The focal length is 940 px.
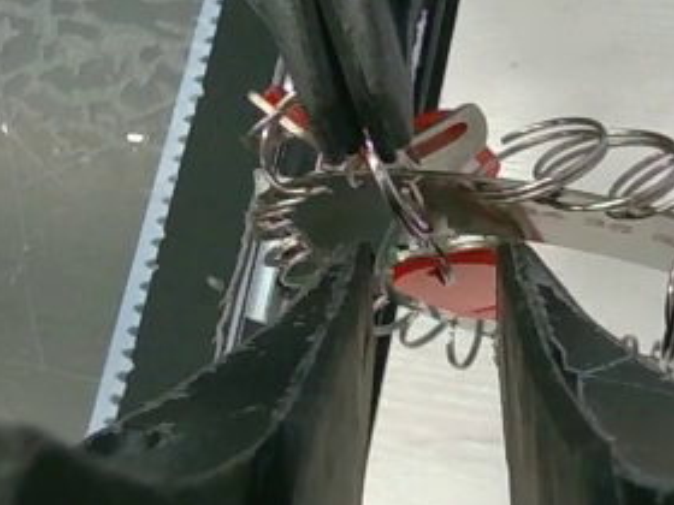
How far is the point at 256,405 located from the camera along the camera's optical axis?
0.087 metres

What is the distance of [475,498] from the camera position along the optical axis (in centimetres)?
39.1

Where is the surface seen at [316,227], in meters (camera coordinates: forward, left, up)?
(0.162, 0.003, 0.005)

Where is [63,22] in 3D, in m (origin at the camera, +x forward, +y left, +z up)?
(0.533, 0.151, 0.129)

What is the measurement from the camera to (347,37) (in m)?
0.123

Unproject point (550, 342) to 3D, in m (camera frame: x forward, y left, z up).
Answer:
(0.100, -0.023, -0.010)

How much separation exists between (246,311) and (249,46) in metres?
0.135

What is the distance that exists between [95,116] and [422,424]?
0.241 m

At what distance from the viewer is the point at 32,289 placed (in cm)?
50.0

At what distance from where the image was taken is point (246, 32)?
483mm

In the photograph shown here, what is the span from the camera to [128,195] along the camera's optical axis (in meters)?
0.489

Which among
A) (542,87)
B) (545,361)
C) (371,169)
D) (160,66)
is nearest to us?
(545,361)

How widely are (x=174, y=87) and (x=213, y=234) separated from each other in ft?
0.280

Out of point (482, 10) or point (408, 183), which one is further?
point (482, 10)

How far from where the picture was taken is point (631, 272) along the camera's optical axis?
38.4 centimetres

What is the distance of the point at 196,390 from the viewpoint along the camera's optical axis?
92 mm

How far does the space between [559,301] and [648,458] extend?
4.7 centimetres

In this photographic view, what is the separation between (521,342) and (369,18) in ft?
0.154

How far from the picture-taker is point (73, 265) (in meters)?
0.492

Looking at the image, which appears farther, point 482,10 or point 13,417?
point 13,417

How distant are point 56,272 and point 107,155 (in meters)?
0.064

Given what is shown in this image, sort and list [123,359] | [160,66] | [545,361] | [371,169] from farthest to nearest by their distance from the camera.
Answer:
1. [160,66]
2. [123,359]
3. [371,169]
4. [545,361]

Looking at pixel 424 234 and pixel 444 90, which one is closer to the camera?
pixel 424 234
